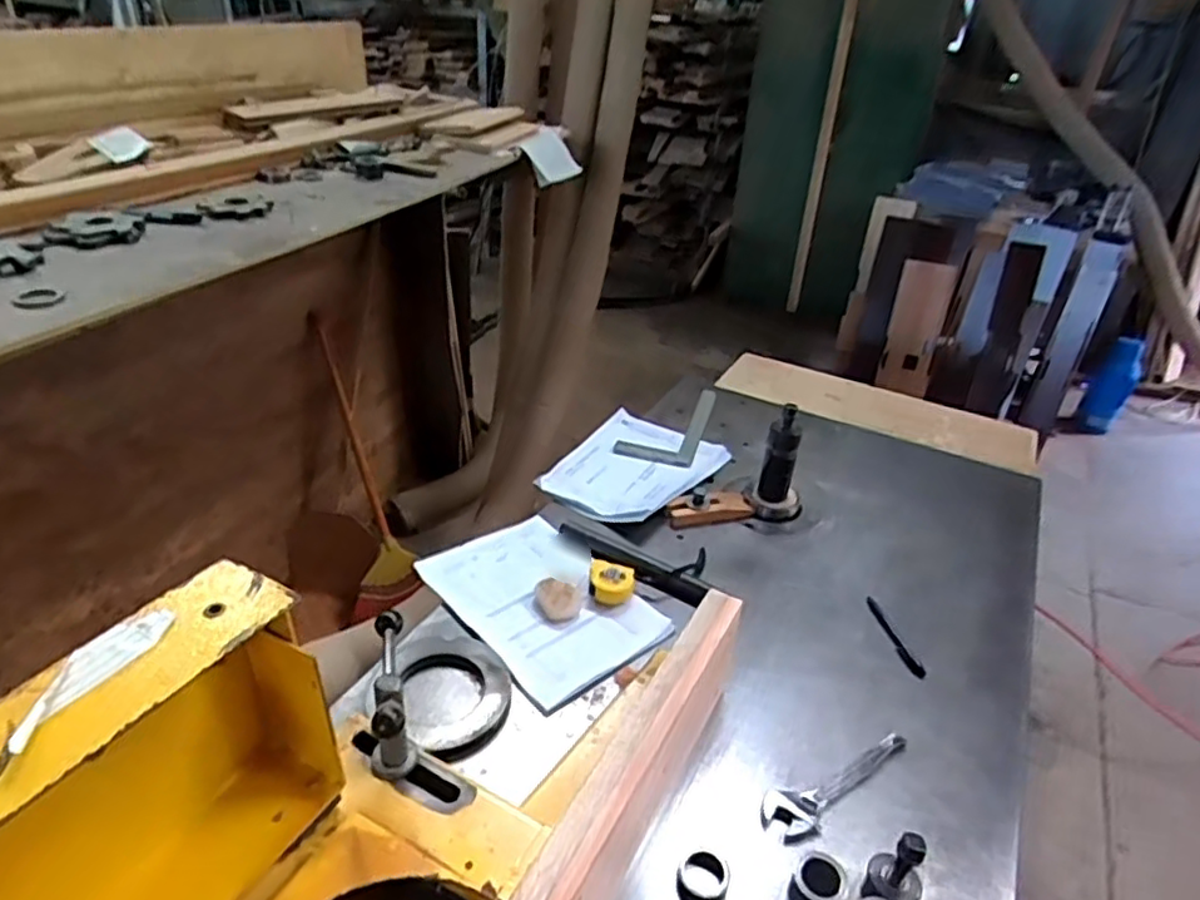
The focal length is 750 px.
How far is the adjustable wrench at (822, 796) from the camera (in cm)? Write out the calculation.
Edge pixels: (760, 814), (906, 745)
True size across the view ≈ 16.6 cm
Apparent size = √((906 − 760)² + (814 − 745)²) = 161 px
Distance from the camera = focal length × true size ÷ apparent size = 750 × 16.6 ÷ 161 = 77.3 cm
